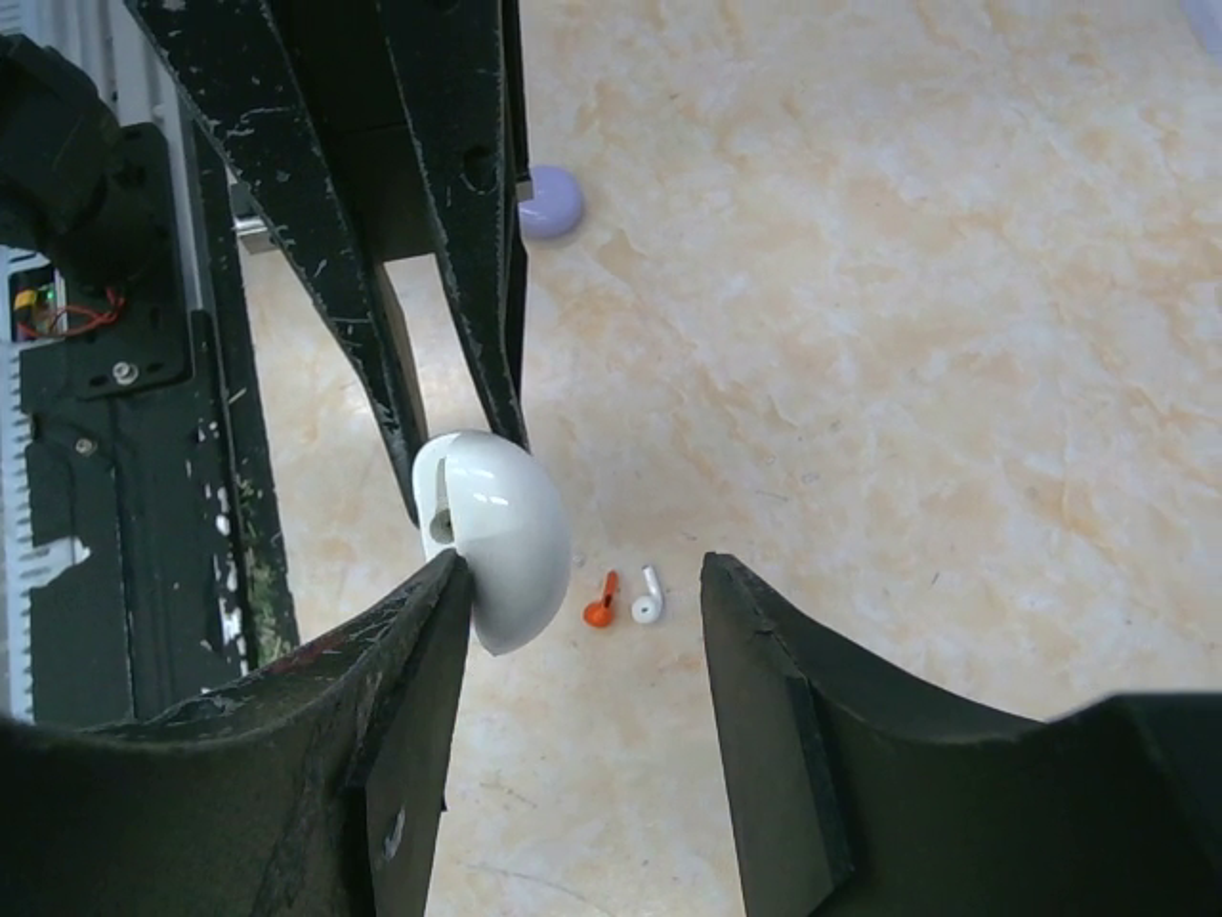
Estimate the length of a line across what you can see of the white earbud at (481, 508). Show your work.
True size ≈ 4.6 cm
Endpoints: (436, 439), (552, 617)
Size in pixels = √((552 − 436)² + (617 − 439)²) = 212 px
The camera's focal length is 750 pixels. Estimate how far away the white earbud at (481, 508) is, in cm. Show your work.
Depth = focal length × true size ÷ size in pixels = 750 × 4.6 ÷ 212 = 16.3 cm
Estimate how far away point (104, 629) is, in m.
0.418
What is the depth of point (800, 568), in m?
0.432
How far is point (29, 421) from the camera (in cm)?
45.3
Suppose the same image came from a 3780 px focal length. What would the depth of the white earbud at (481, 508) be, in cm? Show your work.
Depth = focal length × true size ÷ size in pixels = 3780 × 4.6 ÷ 212 = 82.0 cm
